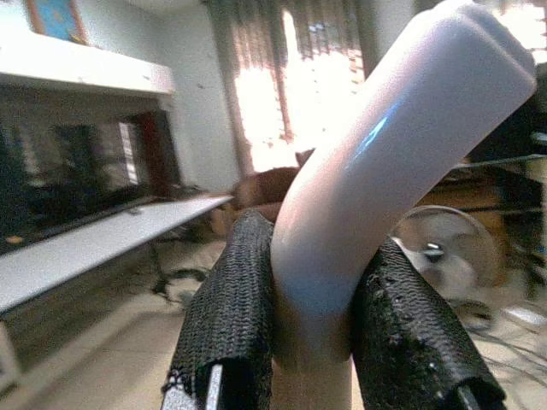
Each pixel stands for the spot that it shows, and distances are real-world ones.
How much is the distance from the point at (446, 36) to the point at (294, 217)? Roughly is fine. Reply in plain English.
Approximately 2 inches.
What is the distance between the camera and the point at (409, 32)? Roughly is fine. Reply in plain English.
Approximately 3 inches.
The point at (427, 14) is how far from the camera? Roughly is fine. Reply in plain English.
Looks like 3 inches.
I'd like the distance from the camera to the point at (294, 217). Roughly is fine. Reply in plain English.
Close to 3 inches.
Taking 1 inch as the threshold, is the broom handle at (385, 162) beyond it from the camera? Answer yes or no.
yes
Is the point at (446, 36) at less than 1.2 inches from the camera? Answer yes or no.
no
